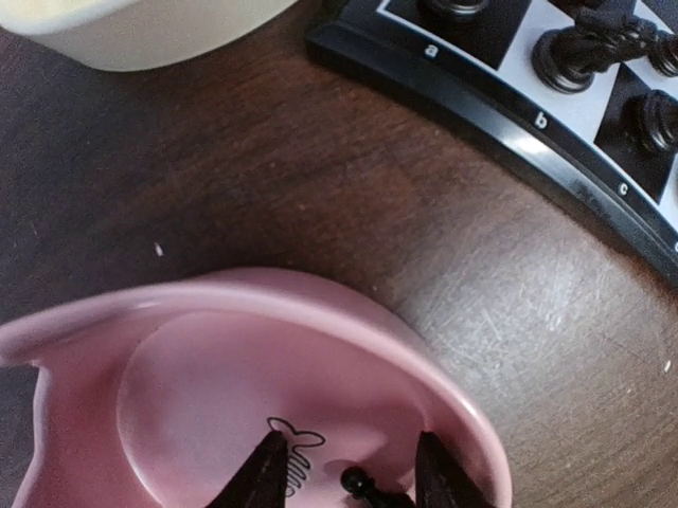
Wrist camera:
Measured in 3D, the distance from the board at <498, 106> to the pink bowl at <424, 370> is six centimetres.
Checking the board at <498, 106> against pixel <625, 440>, the one with less depth is the board at <498, 106>.
The camera's distance to the pink bowl at <424, 370> comes out to six centimetres.
From where the picture was taken, pixel <102, 375> is about eight centimetres away.
From the viewpoint of this photo, pixel <148, 376> is nine centimetres away.
Pixel <534, 488> lies at a distance from pixel <625, 440> of about five centimetres.
